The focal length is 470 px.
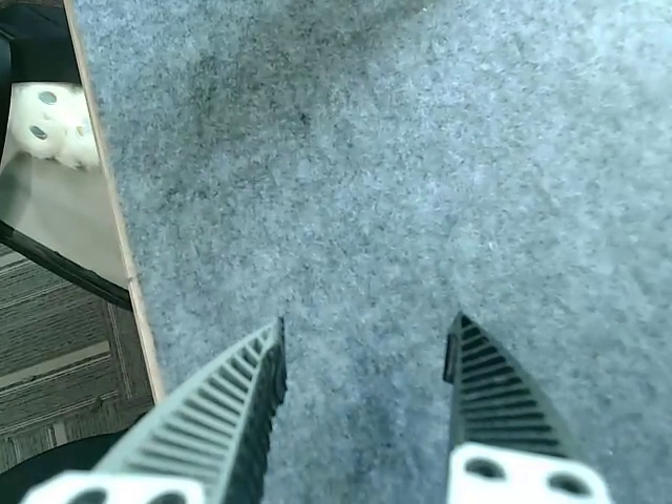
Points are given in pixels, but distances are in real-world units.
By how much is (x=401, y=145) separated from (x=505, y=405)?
0.359ft

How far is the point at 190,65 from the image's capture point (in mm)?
193

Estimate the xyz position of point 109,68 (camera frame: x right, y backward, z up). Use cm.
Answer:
(-9.2, -19.7, 7.6)

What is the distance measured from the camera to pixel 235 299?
0.564 feet

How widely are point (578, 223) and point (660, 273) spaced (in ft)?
0.098

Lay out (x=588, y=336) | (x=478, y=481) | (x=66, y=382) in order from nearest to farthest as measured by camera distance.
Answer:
1. (x=478, y=481)
2. (x=588, y=336)
3. (x=66, y=382)

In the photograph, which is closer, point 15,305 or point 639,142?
point 639,142

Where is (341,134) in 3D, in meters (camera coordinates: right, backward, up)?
(0.004, -0.180, 0.045)

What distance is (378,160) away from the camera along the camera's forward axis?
0.176 metres

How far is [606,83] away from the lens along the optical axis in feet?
0.556

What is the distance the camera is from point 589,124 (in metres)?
0.168

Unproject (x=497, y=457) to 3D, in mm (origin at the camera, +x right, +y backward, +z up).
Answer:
(26, -76, -33)

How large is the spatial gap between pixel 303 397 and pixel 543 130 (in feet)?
0.414

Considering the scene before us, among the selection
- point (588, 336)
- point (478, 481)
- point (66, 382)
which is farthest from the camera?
point (66, 382)

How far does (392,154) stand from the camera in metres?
0.176

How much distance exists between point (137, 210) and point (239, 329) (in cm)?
6.2

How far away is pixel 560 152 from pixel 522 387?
0.103 m

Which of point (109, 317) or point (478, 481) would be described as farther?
point (109, 317)

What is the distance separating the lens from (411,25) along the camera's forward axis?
0.603 feet

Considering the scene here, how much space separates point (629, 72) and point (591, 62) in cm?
1.3

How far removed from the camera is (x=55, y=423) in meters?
1.008

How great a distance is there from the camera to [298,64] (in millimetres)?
187

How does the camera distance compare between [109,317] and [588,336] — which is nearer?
[588,336]
